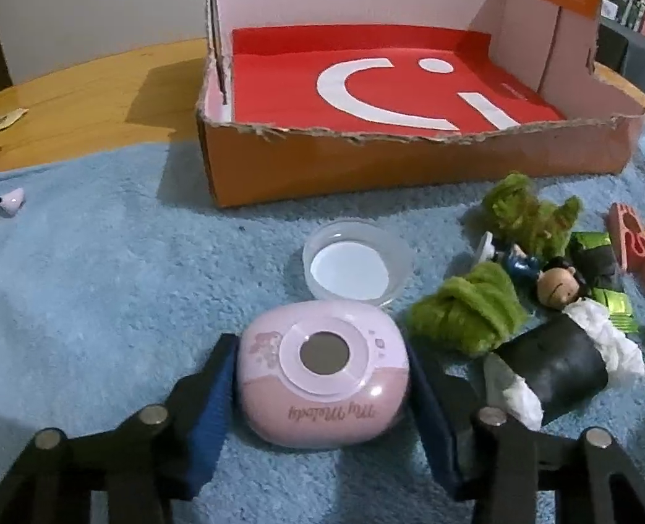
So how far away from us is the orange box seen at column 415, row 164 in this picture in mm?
Maybe 158mm.

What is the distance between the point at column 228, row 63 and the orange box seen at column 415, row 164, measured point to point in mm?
193mm

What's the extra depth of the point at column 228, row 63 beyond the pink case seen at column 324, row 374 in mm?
164mm more distance.

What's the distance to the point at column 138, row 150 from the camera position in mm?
199mm, roughly.

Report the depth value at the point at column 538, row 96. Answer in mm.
About 269mm from the camera.

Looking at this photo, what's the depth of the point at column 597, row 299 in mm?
It's roughly 131mm from the lens.

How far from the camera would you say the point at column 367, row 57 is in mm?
Close to 300mm.

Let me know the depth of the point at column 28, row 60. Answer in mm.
Its depth is about 932mm.

